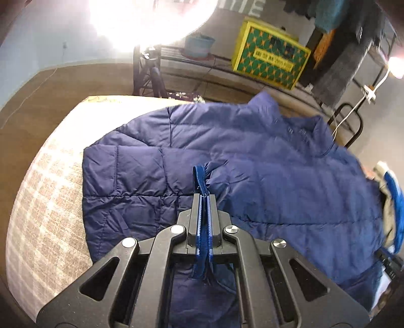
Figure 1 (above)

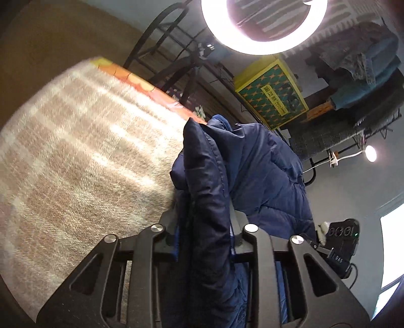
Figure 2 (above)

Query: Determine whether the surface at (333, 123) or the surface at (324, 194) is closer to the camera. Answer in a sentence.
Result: It's the surface at (333, 123).
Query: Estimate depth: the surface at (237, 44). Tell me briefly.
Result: Roughly 8.2 inches from the viewpoint.
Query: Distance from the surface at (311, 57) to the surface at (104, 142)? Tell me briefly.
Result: Just about 41.9 inches.
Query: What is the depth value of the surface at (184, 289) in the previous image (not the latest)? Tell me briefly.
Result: 3.9 inches from the camera.
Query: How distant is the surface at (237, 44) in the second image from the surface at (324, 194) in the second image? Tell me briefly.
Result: Roughly 64.0 inches in a straight line.
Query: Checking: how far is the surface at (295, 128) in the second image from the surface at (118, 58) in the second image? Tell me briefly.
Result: Looks like 40.1 inches.
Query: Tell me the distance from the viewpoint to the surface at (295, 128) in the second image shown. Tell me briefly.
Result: 31.0 inches, roughly.
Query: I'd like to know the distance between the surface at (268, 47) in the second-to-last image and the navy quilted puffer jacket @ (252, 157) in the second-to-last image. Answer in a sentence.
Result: It's about 25.1 inches.
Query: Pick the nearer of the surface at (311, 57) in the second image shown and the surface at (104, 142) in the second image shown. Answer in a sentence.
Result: The surface at (104, 142) in the second image shown is in front.
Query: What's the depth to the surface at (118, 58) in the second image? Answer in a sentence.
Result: Its depth is about 21.3 inches.
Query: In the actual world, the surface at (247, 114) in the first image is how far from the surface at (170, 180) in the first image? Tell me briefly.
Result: 6.7 inches
